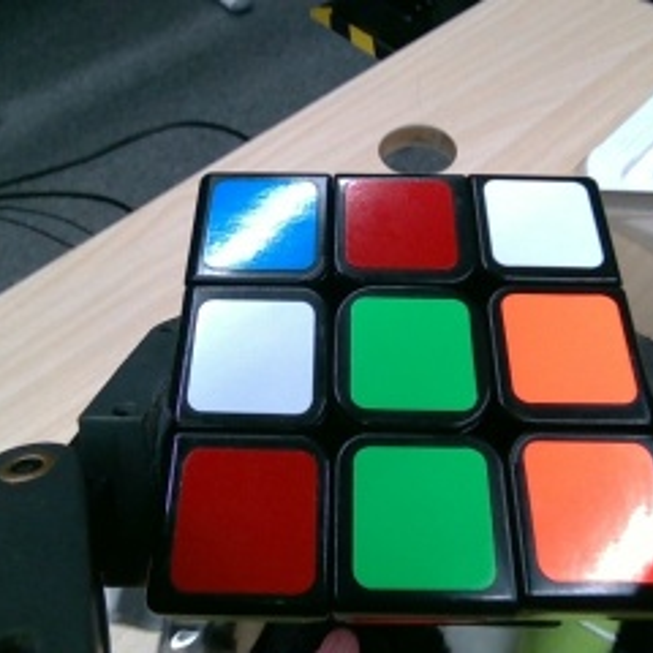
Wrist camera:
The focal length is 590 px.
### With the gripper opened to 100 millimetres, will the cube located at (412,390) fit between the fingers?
yes

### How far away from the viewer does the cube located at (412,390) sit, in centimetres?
~7.5 centimetres

